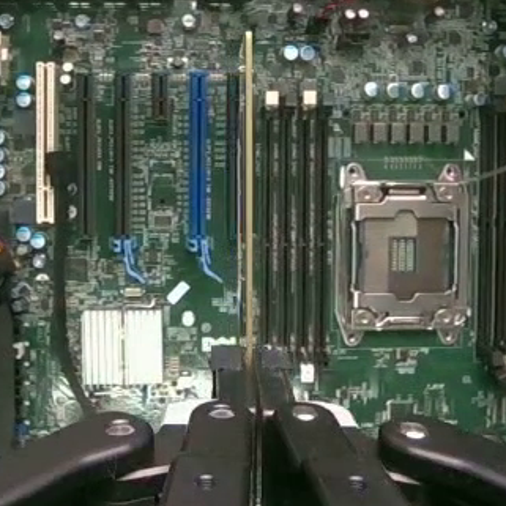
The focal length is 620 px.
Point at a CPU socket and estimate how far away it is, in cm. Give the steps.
Location: (402, 232)
Opposite edges: (402, 182), (402, 330)
Span in the image = 330 − 182 = 148 px
True span ≈ 8.3 cm
Distance from the camera = focal length × true span / span in the image = 620 × 8.3 / 148 = 34.8 cm
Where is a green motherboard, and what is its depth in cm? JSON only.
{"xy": [388, 92], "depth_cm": 34.1}
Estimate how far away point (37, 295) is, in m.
0.344
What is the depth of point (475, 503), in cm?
9.1
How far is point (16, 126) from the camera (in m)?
0.337
